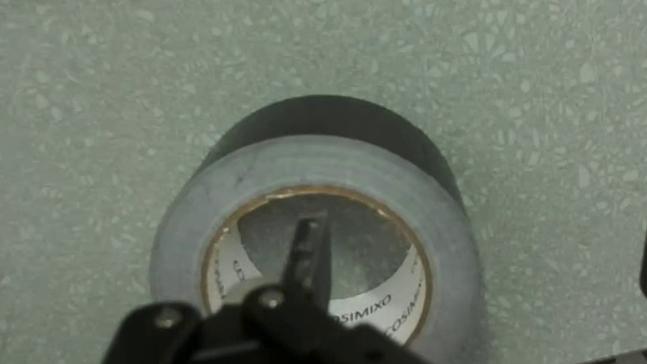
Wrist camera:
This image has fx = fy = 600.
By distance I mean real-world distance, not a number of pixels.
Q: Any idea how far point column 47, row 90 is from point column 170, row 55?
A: About 0.052 metres, straight-line.
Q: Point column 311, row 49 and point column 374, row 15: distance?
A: Roughly 0.028 metres.
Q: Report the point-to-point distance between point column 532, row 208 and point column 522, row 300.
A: Close to 0.046 metres.
